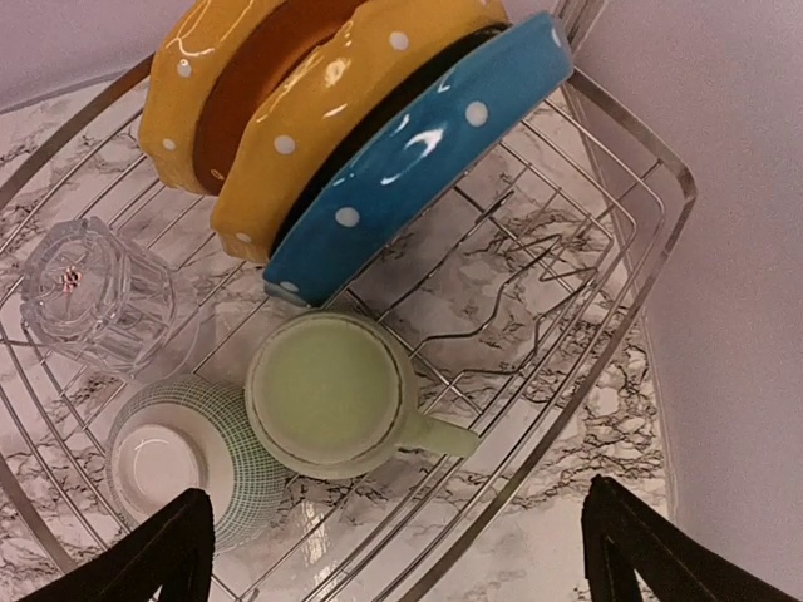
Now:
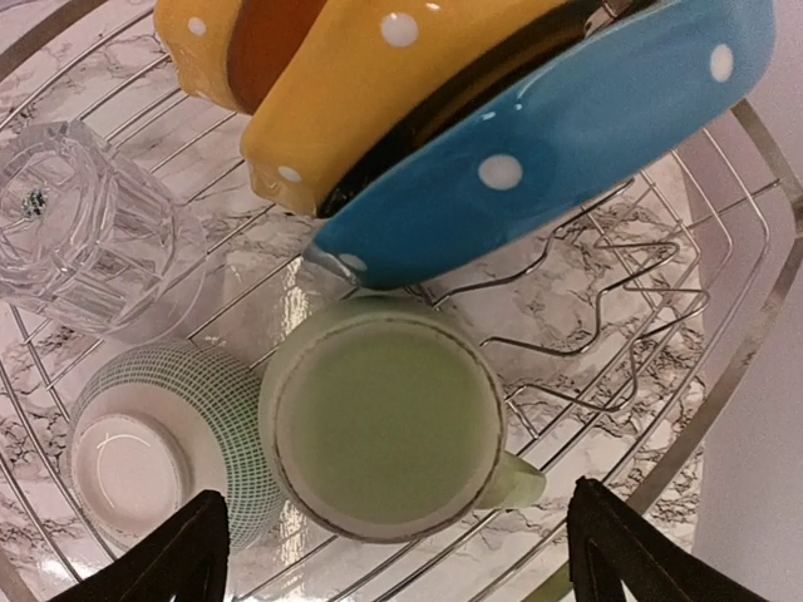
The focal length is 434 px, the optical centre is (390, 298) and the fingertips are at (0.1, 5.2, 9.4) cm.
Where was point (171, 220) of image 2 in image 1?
[169, 283]
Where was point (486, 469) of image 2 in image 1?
[394, 408]
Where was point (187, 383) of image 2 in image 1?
[195, 399]
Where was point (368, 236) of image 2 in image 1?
[292, 267]
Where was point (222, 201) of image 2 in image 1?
[205, 264]
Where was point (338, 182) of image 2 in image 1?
[274, 238]
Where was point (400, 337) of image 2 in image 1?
[324, 328]
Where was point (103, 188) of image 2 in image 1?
[121, 263]
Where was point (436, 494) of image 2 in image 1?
[363, 430]
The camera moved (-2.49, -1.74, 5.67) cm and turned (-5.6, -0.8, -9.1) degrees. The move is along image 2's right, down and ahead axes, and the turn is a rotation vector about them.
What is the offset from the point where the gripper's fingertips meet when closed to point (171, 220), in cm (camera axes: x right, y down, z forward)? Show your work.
Same point in image 1: (169, 283)
Lens distortion: large, but it has little effect on this depth
With the camera's turn undone = (169, 283) rotated by (5.6, 0.8, 9.1) degrees = (182, 206)
Parallax in y = 206 − 220 = -14 px
Pixels from centre = 206 − 298 = -92 px
Depth = (focal length × move down − pixels from centre × move ahead) / parallax = (434 × (-1.74) − (-92) × 5.67) / (-14) = (-755.16 − (-521.64)) / (-14) = -233.52 / (-14) = 16.7 cm
Right of the camera ≈ -9.4 cm
Down from the camera ≈ -3.3 cm
Offset = (right, down, depth) − fingertips = (-9.4, -3.3, 16.7) − (0.1, 5.2, 9.4) = (-9.5, -8.5, 7.3) cm
Would closing now pinch that exact spot? no
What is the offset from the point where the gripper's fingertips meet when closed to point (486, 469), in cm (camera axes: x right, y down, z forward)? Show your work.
Same point in image 1: (394, 408)
Lens distortion: too large to triangulate
Estimated depth ≈ 9.8 cm
Right of the camera ≈ 2.3 cm
Down from the camera ≈ 4.2 cm
Offset = (right, down, depth) − fingertips = (2.3, 4.2, 9.8) − (0.1, 5.2, 9.4) = (2.2, -1.0, 0.4) cm
Would closing now pinch that exact spot? maybe
